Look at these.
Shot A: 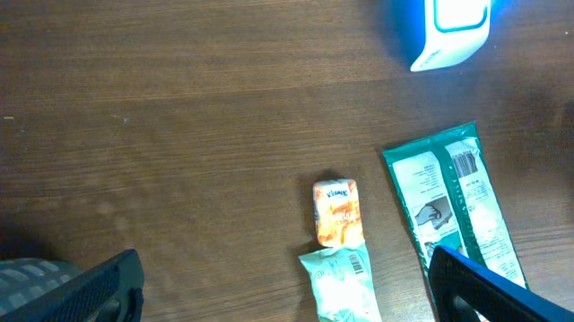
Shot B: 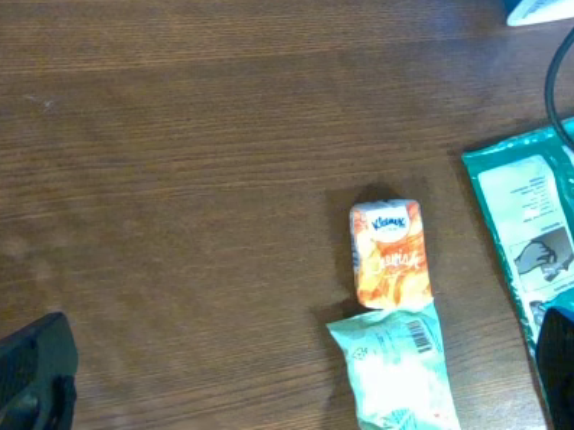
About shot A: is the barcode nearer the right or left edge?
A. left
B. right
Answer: B
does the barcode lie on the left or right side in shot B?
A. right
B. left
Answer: A
